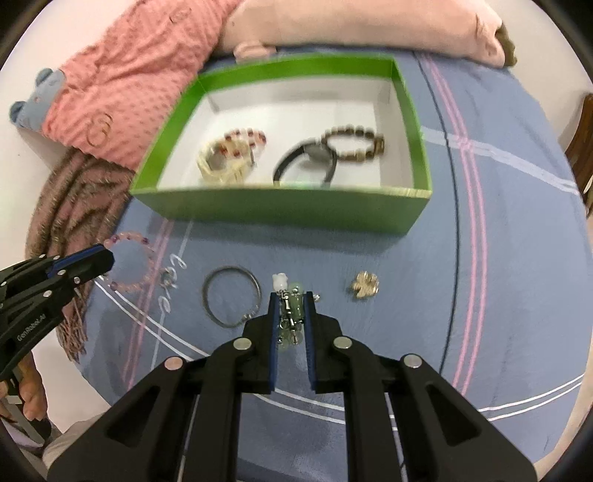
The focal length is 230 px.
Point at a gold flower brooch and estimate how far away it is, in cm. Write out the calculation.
Location: (365, 289)
Edges: (356, 299), (374, 273)
Size in the image = sqrt((374 - 356)**2 + (299 - 273)**2) = 32 px
Real size ~ 2.6 cm
Distance = focal length * real size / size in the image = 230 * 2.6 / 32 = 18.7 cm
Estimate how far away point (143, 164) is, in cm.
20.1
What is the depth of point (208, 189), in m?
0.167
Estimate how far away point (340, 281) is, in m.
0.193
